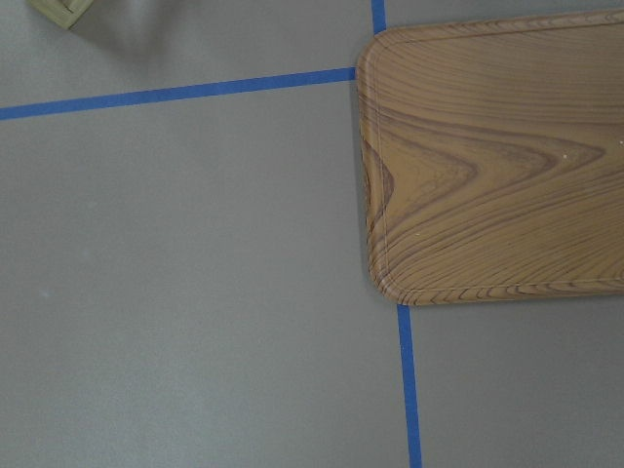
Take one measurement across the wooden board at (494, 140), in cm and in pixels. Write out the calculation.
Actual size ≈ 21.4 cm
Edges: (488, 22), (504, 299)
Size in the image = √((504 − 488)² + (299 − 22)²) = 277 px
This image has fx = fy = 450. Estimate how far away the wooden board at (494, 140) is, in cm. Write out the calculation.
Depth = focal length × actual size / size in the image = 450 × 21.4 / 277 = 34.8 cm
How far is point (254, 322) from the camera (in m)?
0.383
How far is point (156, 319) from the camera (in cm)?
38.9
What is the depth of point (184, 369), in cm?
39.0
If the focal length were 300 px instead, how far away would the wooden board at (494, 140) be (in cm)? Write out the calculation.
Depth = focal length × actual size / size in the image = 300 × 21.4 / 277 = 23.2 cm
